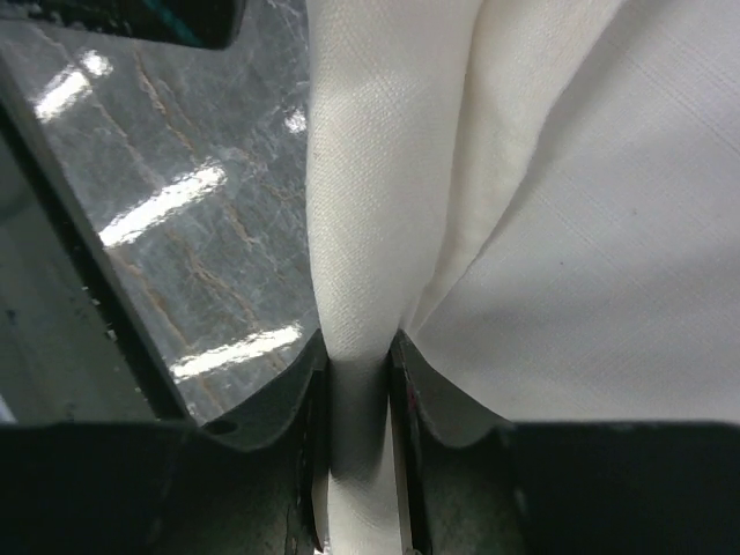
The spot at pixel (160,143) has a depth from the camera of 17 cm.
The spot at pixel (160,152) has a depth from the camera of 17 cm.
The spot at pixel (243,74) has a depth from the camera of 15 cm.
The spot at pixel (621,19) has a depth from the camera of 10 cm.
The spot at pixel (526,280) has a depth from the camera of 13 cm.
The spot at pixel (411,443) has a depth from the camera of 9 cm.
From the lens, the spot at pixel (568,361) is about 14 cm away.
